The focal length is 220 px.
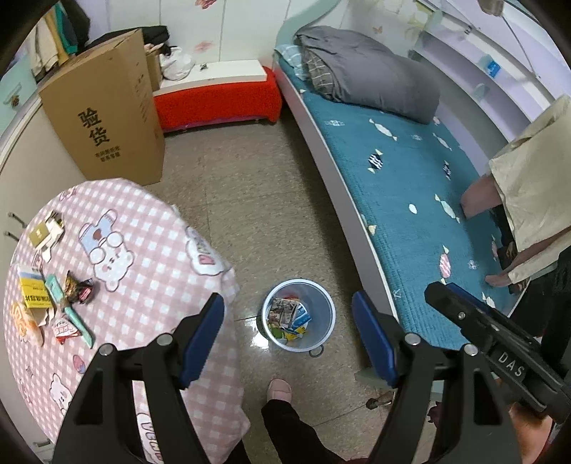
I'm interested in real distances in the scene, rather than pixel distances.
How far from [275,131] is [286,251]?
2.836ft

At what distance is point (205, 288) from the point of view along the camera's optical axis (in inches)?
9.79

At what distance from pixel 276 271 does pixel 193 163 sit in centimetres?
79.6

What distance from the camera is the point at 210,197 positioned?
109.2 centimetres

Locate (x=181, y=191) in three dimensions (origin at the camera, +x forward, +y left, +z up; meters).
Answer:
(1.076, 0.577, 0.256)

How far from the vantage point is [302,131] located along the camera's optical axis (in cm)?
101.3

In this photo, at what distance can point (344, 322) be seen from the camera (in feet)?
3.12

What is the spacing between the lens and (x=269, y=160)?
49.48 inches

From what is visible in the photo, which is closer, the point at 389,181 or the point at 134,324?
the point at 134,324

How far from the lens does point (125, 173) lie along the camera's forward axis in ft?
2.94

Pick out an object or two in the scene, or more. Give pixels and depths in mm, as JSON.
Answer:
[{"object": "bed", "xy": [410, 200], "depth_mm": 764}, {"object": "pink checked table", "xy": [150, 228], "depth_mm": 265}, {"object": "blue bin", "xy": [323, 303], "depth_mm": 759}]

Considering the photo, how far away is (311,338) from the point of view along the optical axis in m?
0.75

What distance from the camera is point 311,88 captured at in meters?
0.96

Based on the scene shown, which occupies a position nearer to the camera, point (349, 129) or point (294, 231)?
point (349, 129)

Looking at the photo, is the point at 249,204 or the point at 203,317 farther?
the point at 249,204

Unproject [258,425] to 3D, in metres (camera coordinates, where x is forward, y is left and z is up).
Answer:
(0.693, 0.129, -0.819)

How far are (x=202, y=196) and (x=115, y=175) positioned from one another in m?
0.53

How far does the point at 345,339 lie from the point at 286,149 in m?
1.15
